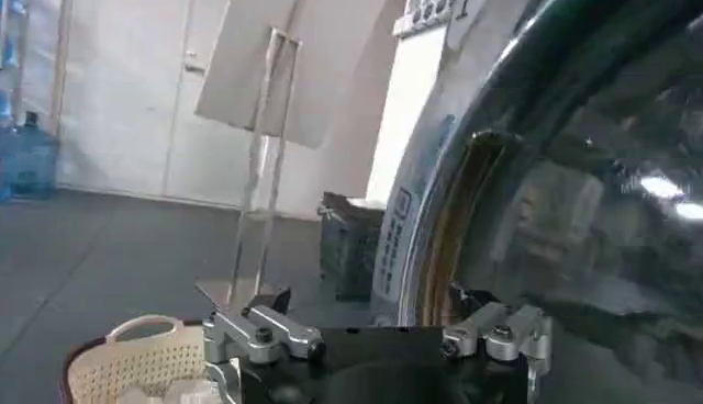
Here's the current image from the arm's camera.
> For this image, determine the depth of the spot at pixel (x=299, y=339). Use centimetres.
13.4
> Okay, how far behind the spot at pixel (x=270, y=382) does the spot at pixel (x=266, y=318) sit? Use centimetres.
3.0
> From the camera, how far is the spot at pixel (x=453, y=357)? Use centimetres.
13.4
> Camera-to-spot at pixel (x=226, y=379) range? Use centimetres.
14.6
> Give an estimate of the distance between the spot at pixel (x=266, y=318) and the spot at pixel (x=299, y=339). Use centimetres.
2.3
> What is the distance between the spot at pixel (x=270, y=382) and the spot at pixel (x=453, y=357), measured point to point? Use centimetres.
6.6
